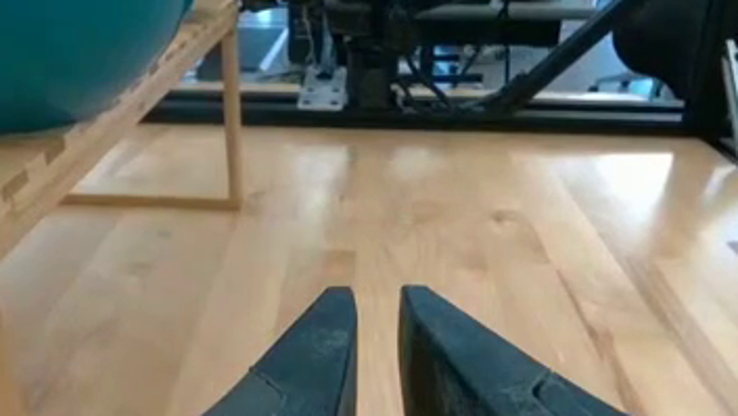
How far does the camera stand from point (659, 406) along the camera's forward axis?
358 millimetres

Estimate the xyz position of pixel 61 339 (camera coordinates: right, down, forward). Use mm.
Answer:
(-181, 77, 383)

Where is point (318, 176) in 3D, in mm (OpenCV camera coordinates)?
(-47, -29, 621)

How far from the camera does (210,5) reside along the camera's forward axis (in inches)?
15.67

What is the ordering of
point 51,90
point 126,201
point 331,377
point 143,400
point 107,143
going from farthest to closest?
point 126,201 > point 143,400 > point 107,143 > point 51,90 > point 331,377

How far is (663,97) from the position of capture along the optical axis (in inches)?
32.65

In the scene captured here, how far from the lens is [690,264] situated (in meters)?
0.500

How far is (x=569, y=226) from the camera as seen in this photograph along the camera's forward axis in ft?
1.802

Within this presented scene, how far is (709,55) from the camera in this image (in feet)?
2.392

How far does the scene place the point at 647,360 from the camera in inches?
15.47

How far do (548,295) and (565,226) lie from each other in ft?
0.368

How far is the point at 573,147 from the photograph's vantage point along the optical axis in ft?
2.342

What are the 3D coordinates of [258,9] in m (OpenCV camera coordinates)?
(-0.092, -0.163, 0.549)

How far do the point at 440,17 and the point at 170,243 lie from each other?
74.6 centimetres

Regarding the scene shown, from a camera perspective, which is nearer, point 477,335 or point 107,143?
point 477,335

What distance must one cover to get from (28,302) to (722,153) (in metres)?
0.660

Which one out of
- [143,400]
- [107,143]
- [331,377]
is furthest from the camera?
[143,400]

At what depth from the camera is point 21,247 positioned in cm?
48.0

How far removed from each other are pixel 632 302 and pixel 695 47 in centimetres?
44.2

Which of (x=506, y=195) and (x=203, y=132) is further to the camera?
(x=203, y=132)

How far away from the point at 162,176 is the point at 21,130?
410 mm

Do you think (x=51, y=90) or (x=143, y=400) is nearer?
(x=51, y=90)

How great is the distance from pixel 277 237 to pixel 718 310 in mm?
302
